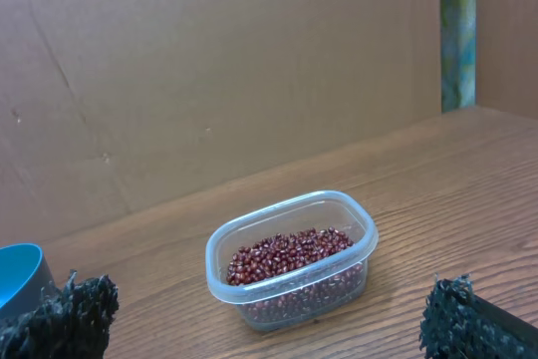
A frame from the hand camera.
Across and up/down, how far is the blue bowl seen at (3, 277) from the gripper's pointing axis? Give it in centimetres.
32 to the left and 19 down
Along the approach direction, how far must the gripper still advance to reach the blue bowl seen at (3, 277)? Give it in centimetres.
22
